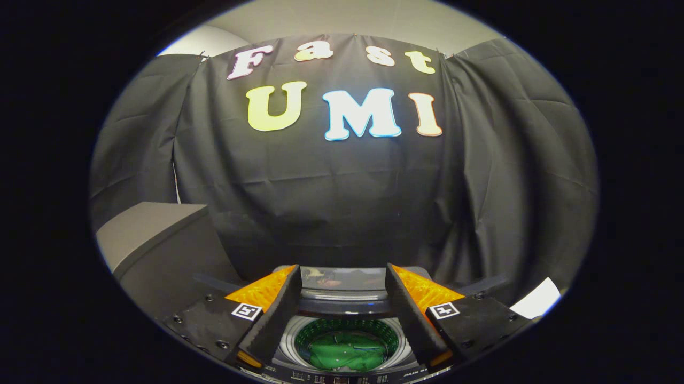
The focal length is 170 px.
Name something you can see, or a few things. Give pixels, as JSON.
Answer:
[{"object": "grey box", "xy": [146, 234]}, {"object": "lid", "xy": [342, 280]}, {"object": "washing machine", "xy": [342, 368]}]

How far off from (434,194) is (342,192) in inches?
19.80

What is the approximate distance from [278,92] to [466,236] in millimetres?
1345

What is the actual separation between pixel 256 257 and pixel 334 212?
0.568 m

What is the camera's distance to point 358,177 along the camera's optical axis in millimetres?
813

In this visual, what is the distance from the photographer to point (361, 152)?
0.789 m

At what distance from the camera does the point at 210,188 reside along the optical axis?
734 mm

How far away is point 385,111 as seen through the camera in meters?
0.741

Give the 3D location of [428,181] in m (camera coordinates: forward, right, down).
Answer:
(0.848, 0.430, -0.111)

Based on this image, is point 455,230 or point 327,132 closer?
point 327,132

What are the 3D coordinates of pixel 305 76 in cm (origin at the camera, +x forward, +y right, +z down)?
(69.5, -21.9, -76.4)

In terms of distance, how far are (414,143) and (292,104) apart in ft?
2.166

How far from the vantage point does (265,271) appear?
901mm

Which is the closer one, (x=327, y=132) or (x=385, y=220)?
(x=327, y=132)

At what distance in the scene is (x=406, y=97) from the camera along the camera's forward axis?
74.3 centimetres

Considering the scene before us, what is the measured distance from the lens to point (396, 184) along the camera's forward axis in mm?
835

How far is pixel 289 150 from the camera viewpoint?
0.775 metres
